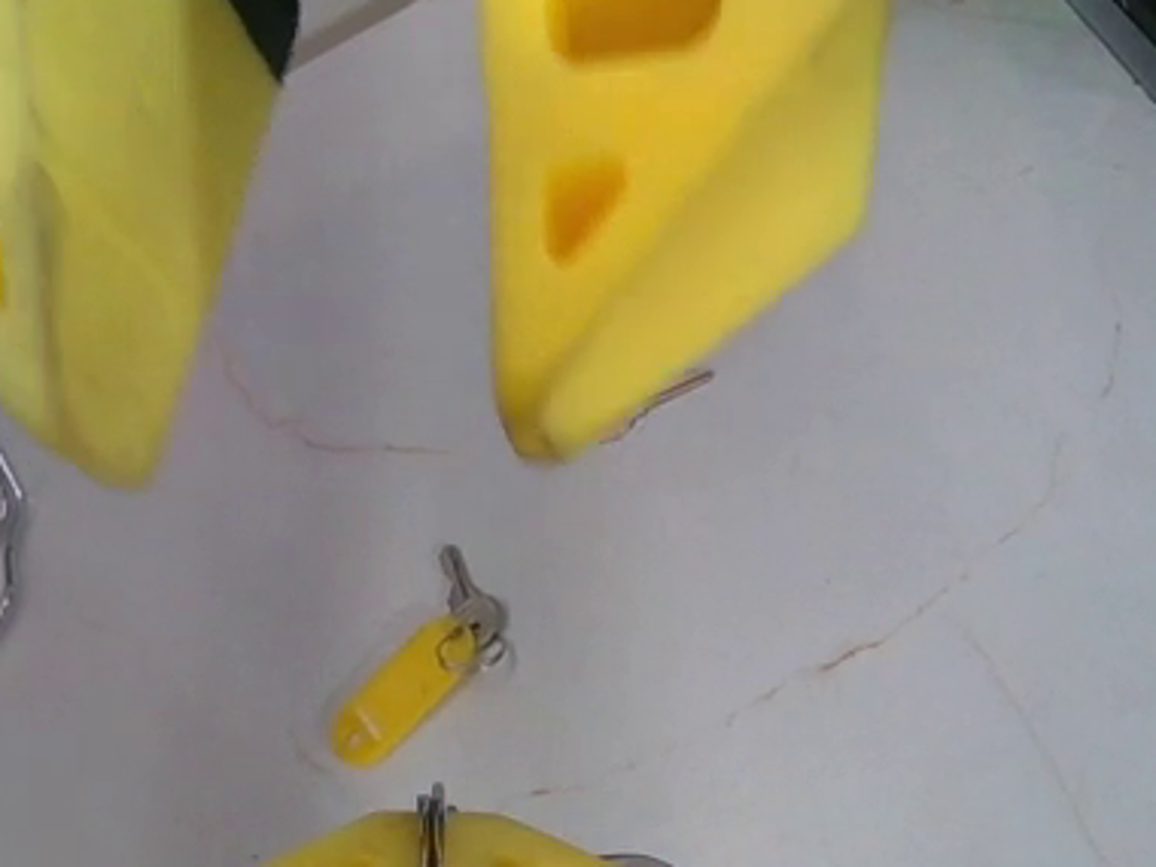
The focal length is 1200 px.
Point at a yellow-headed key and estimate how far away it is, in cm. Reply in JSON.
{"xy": [412, 679], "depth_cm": 31.6}
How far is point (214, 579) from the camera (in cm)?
39.0
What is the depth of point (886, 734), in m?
0.244
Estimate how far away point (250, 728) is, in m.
0.339
